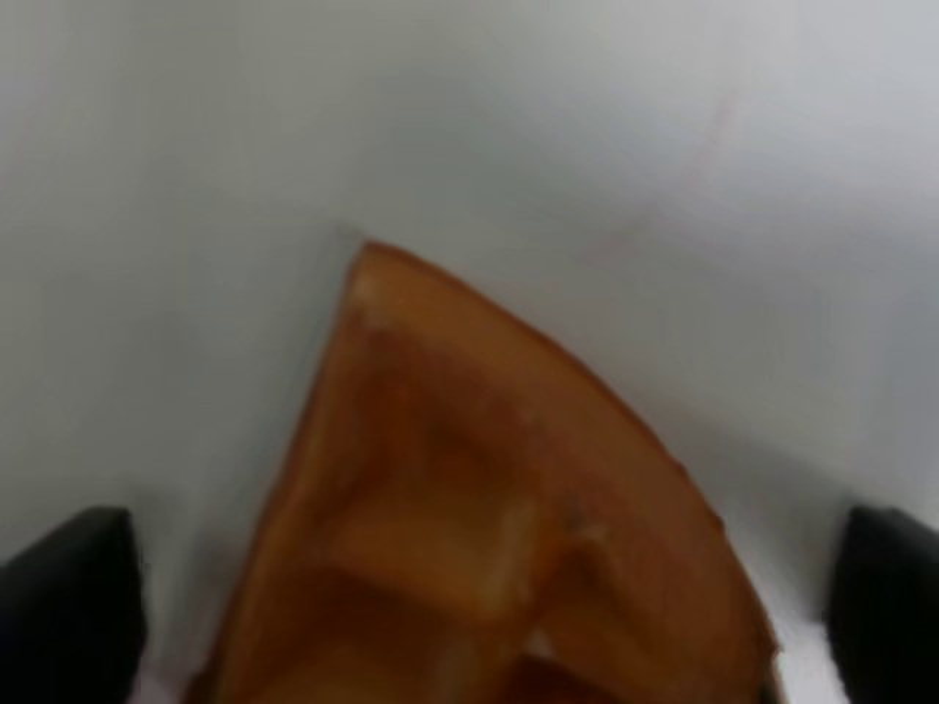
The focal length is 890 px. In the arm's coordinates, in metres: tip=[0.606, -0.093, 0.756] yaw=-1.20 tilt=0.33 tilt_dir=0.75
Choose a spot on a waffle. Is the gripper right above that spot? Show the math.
Waffle: pixel (484, 543)
Where the gripper would land: (491, 575)
Error right in the picture ≈ 0.001 m
Error up in the picture ≈ 0.010 m
Picture right, in the arm's axes = (cos(yaw), sin(yaw)) = (cos(-1.20), sin(-1.20)) = (0.362, -0.932)
Picture up, in the arm's axes = (-sin(yaw), cos(yaw)) = (0.932, 0.362)
Move = error right × picture right + error up × picture up = 0.001 × (0.362, -0.932) + 0.010 × (0.932, 0.362) = (0.010, 0.003) m
Goal = tip + move = (0.606, -0.093) + (0.010, 0.003) = (0.616, -0.090) m
Length of the move = √(0.010² + 0.003²) = 0.010 m
Lined up (within 0.02 m)? 0.010 < 0.02, so yes
